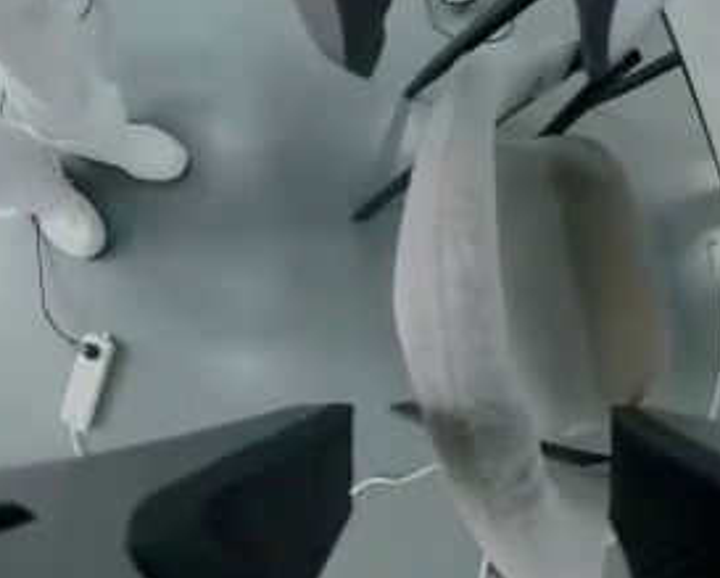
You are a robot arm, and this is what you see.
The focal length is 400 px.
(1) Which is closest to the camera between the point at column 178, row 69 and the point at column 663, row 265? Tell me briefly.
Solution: Pretty sure it's the point at column 178, row 69.
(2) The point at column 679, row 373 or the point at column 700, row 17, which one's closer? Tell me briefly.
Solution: The point at column 700, row 17, I think.
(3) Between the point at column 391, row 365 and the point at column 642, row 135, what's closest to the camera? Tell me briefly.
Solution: The point at column 391, row 365 is closer to the camera.
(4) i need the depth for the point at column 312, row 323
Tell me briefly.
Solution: It's roughly 89.5 cm from the lens.
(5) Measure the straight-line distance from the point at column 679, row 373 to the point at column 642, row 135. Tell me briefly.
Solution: I'd say 90.2 cm.
